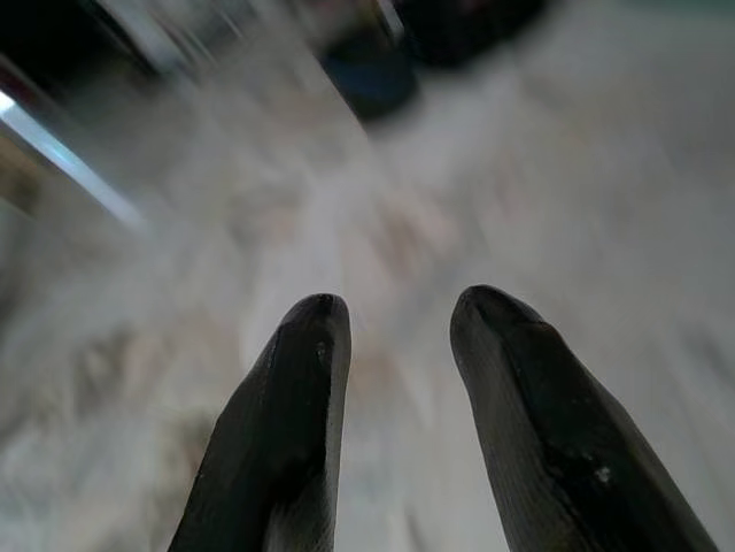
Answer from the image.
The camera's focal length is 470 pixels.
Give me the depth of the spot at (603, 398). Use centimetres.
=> I'd estimate 6.3 centimetres.
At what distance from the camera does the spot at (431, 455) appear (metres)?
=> That's 0.817 metres.
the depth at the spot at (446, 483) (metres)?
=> 0.785 metres or so.
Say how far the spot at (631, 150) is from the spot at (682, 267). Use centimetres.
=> Roughly 28.6 centimetres in a straight line.
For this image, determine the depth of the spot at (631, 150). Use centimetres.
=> About 96.3 centimetres from the camera.
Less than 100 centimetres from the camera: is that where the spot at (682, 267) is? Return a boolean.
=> True
